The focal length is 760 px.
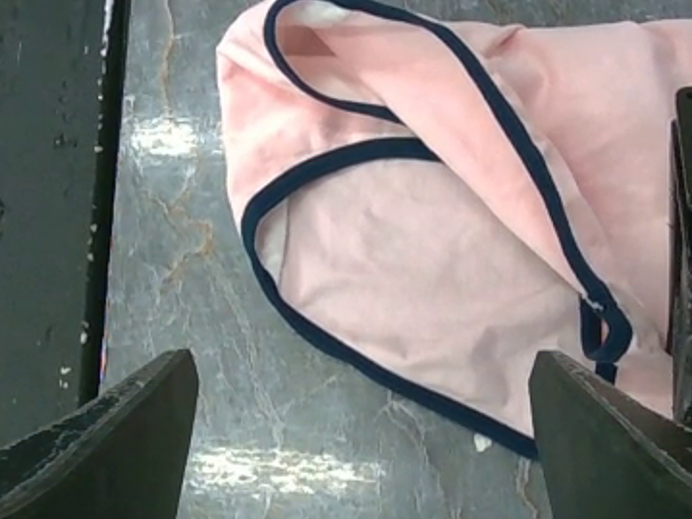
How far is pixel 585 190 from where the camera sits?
0.255 m

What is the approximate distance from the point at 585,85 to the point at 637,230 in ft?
0.175

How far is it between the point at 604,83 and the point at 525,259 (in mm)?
68

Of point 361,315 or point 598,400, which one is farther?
point 361,315

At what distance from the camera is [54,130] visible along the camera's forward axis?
314 millimetres

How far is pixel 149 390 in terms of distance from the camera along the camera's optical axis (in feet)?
0.403

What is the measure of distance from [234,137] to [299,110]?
0.092ft

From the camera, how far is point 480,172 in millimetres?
259

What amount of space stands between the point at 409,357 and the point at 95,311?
12.7 centimetres

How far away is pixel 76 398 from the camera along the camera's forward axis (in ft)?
0.983

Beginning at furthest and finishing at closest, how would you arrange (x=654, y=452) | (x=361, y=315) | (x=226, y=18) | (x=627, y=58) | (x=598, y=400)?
(x=226, y=18)
(x=361, y=315)
(x=627, y=58)
(x=598, y=400)
(x=654, y=452)

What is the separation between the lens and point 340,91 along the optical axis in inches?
11.32

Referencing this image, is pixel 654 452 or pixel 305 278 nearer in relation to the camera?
pixel 654 452

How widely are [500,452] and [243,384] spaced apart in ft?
0.327

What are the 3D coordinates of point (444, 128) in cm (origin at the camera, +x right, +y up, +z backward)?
(3.5, 4.6, -26.7)

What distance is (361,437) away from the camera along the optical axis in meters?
0.281

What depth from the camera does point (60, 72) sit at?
12.47 inches

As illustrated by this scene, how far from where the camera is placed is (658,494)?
0.084 m

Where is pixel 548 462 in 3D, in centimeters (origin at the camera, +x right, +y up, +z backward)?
(3.7, -3.7, -13.6)

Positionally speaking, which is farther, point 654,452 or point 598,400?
point 598,400

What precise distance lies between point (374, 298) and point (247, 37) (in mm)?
107

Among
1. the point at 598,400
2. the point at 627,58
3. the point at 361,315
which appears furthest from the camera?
the point at 361,315

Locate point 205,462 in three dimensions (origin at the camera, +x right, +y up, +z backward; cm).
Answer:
(-5.4, -7.7, -28.9)
